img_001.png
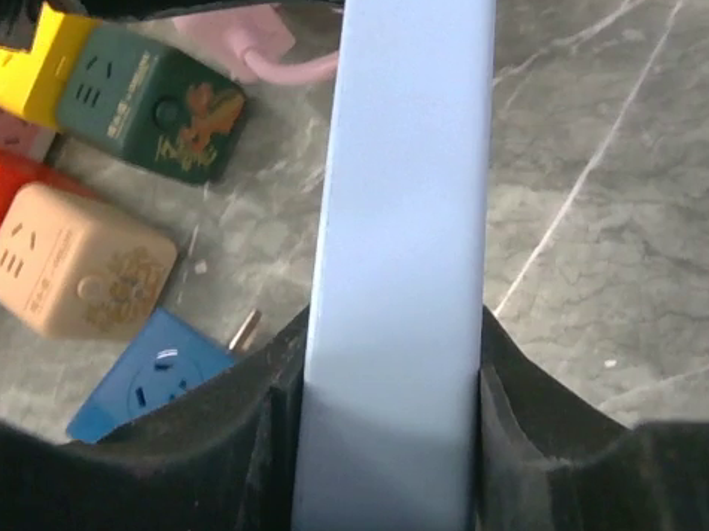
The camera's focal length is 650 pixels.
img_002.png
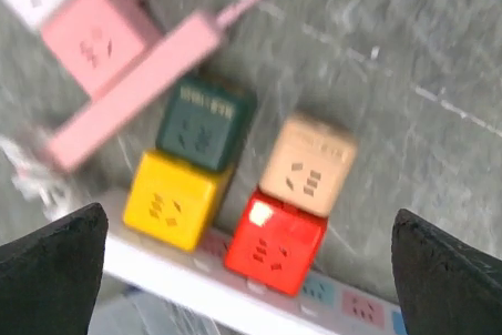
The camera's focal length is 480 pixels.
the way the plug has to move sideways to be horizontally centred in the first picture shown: right.
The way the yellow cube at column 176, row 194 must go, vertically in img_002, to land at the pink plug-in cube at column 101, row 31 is up.
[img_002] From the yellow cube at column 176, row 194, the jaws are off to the right as seen in the photo.
